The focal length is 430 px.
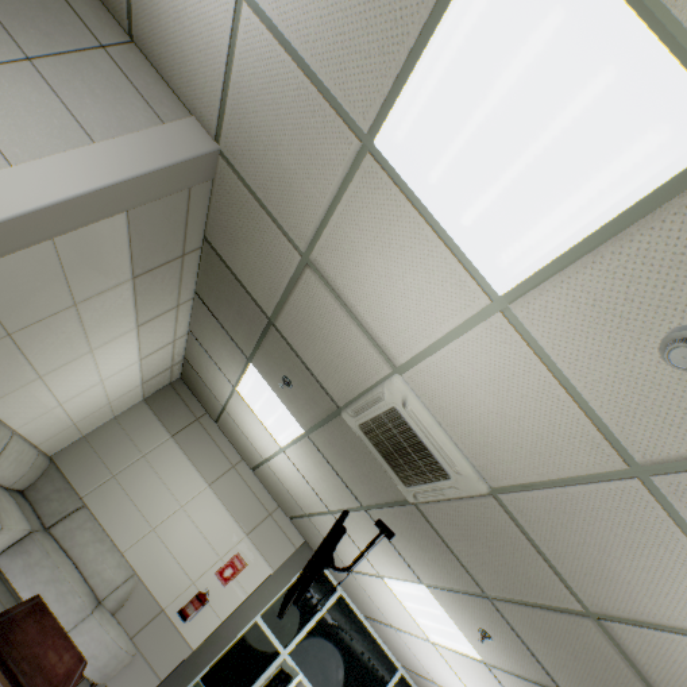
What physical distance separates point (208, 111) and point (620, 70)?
7.95 ft

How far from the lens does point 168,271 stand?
403 cm

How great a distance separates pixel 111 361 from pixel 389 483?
133 inches

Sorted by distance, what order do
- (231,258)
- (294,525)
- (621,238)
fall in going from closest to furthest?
1. (621,238)
2. (231,258)
3. (294,525)

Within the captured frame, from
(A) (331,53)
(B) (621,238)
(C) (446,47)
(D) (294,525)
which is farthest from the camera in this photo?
(D) (294,525)

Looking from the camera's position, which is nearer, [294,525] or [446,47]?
[446,47]

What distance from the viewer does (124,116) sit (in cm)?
288

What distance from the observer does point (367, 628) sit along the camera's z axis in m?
6.89

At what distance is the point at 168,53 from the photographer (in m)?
2.91

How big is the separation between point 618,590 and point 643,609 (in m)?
0.14

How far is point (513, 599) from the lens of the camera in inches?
132

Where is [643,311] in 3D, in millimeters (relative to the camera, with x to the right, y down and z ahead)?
(1114, -116, 1648)

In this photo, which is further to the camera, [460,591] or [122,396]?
[122,396]

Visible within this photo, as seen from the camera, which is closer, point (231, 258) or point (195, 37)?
point (195, 37)

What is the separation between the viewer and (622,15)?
1.31 m

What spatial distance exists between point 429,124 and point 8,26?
9.48 feet

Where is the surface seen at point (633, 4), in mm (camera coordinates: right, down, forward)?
(814, -948, 1291)

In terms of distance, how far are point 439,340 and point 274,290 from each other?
155cm

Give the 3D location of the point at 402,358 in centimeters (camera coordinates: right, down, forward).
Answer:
(38, 10, 279)

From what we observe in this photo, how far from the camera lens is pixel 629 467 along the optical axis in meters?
2.03

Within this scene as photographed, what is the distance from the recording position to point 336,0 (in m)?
1.90

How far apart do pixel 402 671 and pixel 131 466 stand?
5.49m

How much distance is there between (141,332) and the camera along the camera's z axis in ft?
15.5
